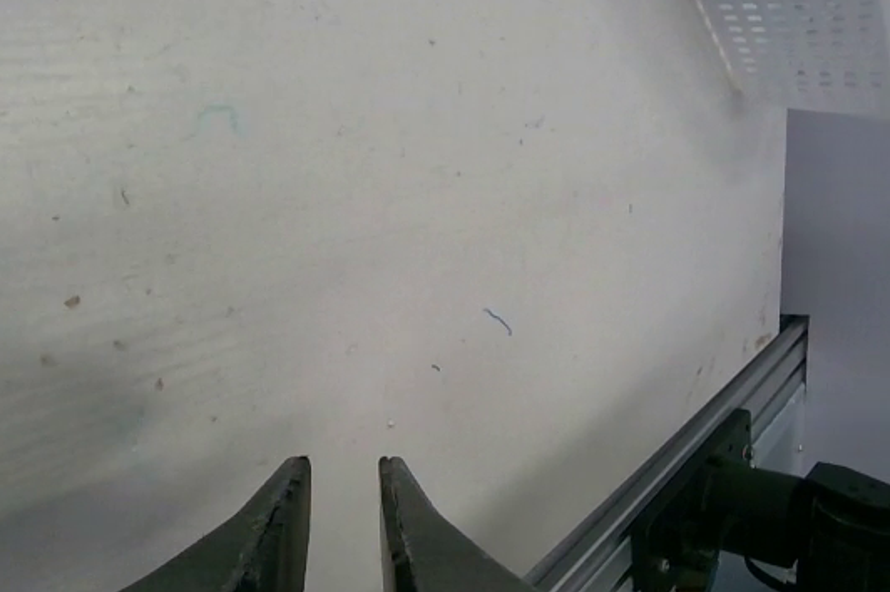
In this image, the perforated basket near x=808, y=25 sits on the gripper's right.
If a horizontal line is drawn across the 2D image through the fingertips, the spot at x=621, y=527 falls below it.
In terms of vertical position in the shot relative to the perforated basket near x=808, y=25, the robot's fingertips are further down.
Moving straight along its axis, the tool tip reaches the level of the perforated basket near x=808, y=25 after 291 mm.
